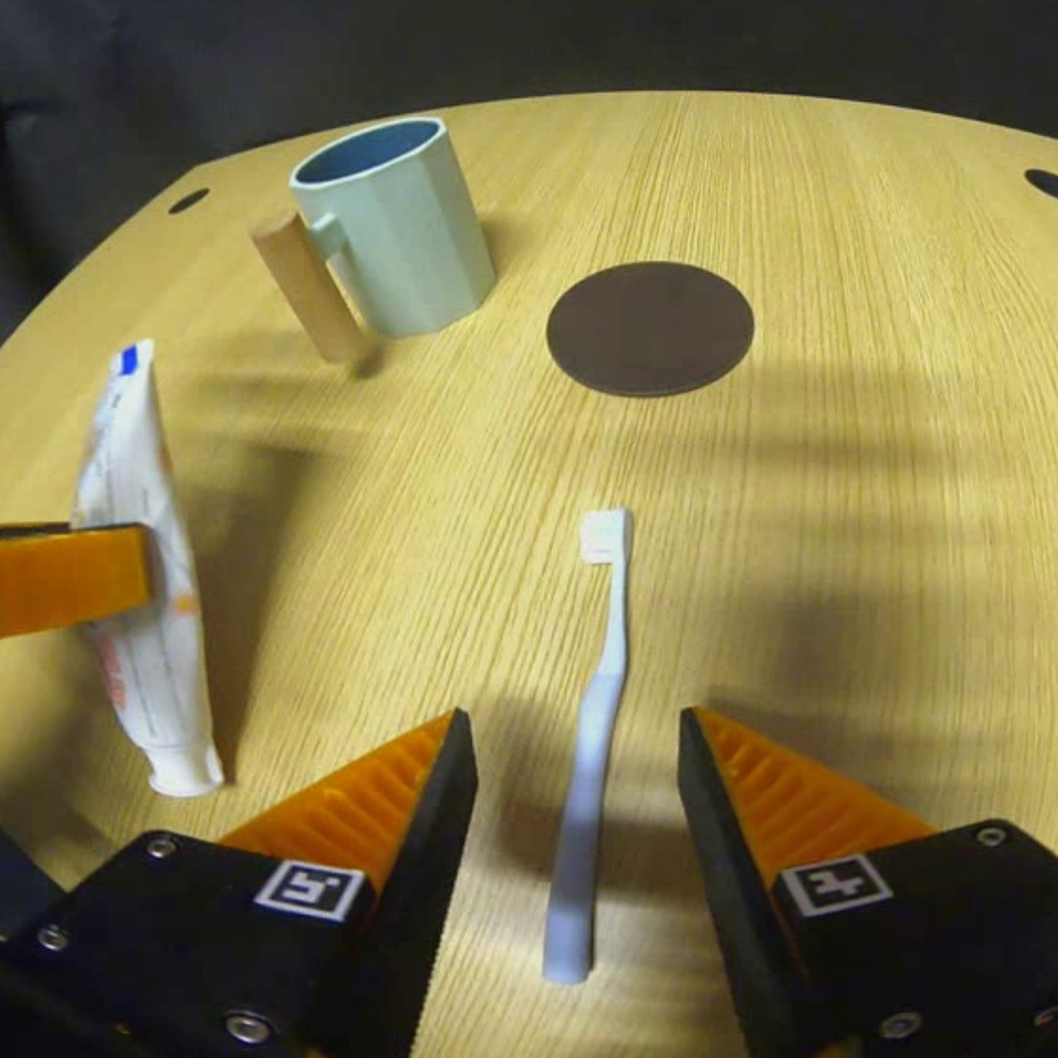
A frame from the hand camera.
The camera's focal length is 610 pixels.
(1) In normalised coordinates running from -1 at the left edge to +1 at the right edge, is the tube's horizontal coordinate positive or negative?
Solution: negative
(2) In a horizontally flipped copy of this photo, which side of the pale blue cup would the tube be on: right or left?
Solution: right
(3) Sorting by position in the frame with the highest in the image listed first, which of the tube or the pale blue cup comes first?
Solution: the pale blue cup
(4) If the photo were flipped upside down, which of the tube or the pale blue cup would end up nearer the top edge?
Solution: the tube
